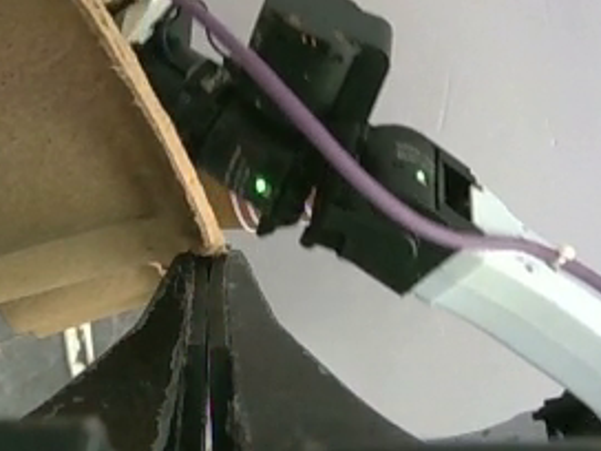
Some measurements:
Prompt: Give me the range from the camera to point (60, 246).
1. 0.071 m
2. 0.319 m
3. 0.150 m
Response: 3

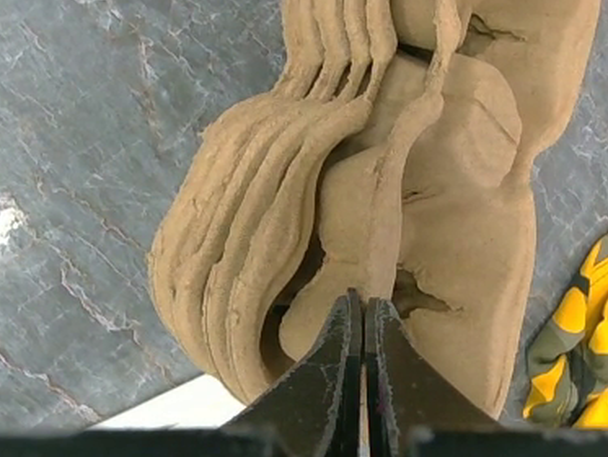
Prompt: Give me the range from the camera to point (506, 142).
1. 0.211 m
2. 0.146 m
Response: 1

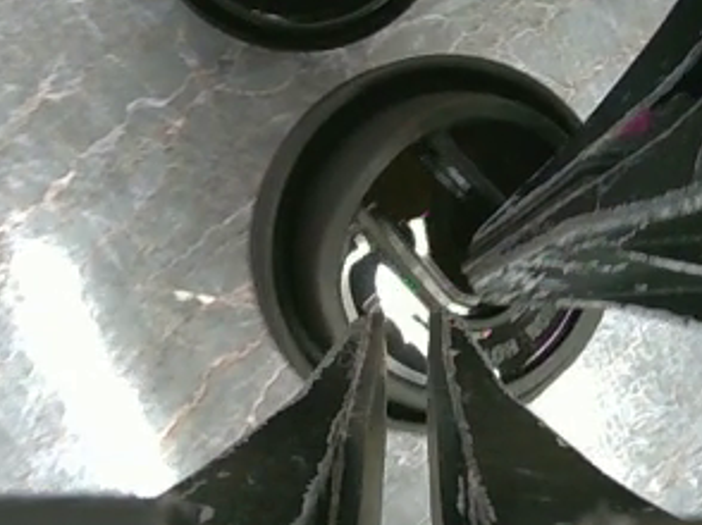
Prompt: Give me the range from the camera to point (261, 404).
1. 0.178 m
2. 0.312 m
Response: 2

